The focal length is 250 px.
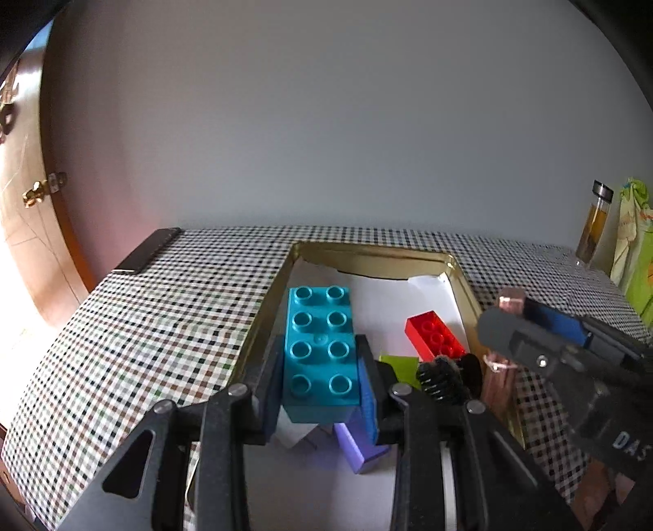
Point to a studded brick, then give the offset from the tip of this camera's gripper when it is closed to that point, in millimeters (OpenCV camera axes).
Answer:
(320,351), offset (1, -5, -30)

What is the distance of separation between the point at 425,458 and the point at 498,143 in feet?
1.645

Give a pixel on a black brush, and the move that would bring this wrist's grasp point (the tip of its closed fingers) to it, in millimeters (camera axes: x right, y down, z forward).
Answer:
(443, 380), offset (78, 29, 2)

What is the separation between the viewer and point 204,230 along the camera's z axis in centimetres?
45.1

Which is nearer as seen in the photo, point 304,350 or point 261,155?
point 304,350

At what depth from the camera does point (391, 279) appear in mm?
298

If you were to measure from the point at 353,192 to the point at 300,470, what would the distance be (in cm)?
40.7

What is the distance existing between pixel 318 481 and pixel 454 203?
465mm

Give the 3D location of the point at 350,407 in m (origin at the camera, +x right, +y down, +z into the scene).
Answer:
(0.012, 0.050, 0.088)

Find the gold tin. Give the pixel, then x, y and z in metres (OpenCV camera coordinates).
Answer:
(367, 255), at (0.057, -0.027, 0.286)

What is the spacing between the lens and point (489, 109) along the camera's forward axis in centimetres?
28.5

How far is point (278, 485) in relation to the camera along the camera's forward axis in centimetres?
11.9

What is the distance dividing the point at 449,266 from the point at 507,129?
1.077 feet

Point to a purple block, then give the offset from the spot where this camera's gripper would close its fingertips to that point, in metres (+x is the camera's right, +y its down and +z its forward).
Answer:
[359,447], offset (0.022, 0.056, -0.020)

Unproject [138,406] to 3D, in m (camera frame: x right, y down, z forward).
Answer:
(-0.162, 0.114, 0.157)

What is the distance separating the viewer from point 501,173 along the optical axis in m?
0.349

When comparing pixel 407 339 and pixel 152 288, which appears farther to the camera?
pixel 152 288

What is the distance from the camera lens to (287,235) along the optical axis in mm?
415

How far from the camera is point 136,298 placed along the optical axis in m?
0.277

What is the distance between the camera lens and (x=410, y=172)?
382 millimetres

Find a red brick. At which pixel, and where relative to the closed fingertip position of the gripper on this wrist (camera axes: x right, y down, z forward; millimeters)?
[435,337], offset (101, 16, 66)

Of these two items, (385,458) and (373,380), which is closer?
(373,380)
